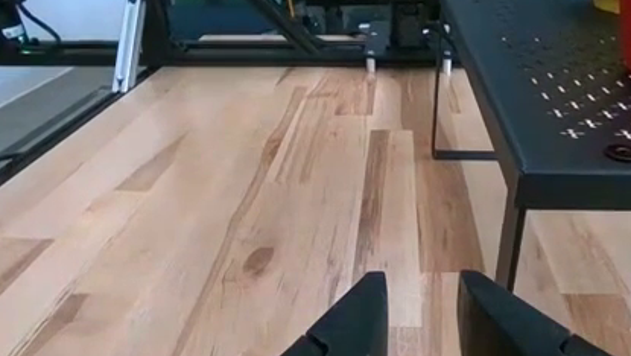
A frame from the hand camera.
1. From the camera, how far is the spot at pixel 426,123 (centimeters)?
Approximately 53.5 centimeters.
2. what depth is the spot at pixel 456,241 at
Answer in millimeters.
Depth: 348 millimeters.
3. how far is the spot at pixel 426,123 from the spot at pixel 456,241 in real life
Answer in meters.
About 0.215 meters.
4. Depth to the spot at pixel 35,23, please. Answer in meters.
Close to 0.852 meters.
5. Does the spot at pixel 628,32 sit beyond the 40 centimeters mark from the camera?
No.
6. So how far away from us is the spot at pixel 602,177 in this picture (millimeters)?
116 millimeters.
